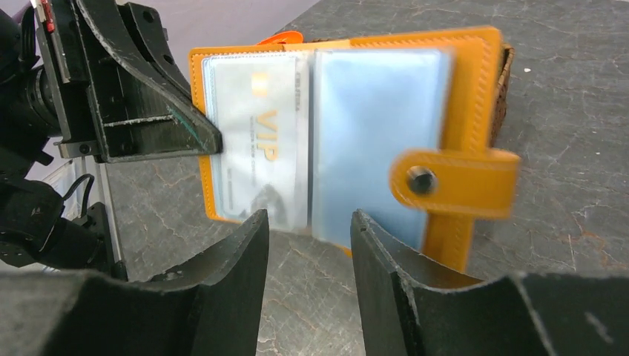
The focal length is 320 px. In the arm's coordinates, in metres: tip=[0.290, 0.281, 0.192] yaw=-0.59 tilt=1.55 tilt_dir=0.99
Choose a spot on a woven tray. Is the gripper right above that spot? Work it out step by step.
Woven tray: pixel (509, 52)
Spot straight below the gripper: (321, 232)
Error right in the image ≈ 0.166 m
Error up in the image ≈ 0.203 m
Image right, in the arm's axes = (cos(yaw), sin(yaw)) = (cos(-0.59), sin(-0.59)) = (0.831, -0.556)
Image up, in the arm's axes = (-sin(yaw), cos(yaw)) = (0.556, 0.831)
Move = error right * image right + error up * image up = 0.166 * (0.831, -0.556) + 0.203 * (0.556, 0.831) = (0.251, 0.076) m
Target = tip + move = (0.290, 0.281) + (0.251, 0.076) = (0.541, 0.357) m
Length of the move = sqrt(0.251^2 + 0.076^2) = 0.262 m
Lined up (within 0.02 m)? 0.262 >= 0.02, so no
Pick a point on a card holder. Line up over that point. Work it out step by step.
Card holder: pixel (466, 166)
Spot straight below the gripper: (321, 232)
Error right in the image ≈ 0.067 m
Error up in the image ≈ -0.006 m (as if seen from straight overhead; perspective puts the point's pixel above the landing spot)
Image right, in the arm's axes = (cos(yaw), sin(yaw)) = (cos(-0.59), sin(-0.59)) = (0.831, -0.556)
Image up, in the arm's axes = (-sin(yaw), cos(yaw)) = (0.556, 0.831)
Move = error right * image right + error up * image up = 0.067 * (0.831, -0.556) + (-0.006) * (0.556, 0.831) = (0.052, -0.042) m
Target = tip + move = (0.290, 0.281) + (0.052, -0.042) = (0.342, 0.239) m
Length of the move = sqrt(0.052^2 + (-0.042)^2) = 0.067 m
Lined up before moving (within 0.02 m)? 0.067 >= 0.02, so no
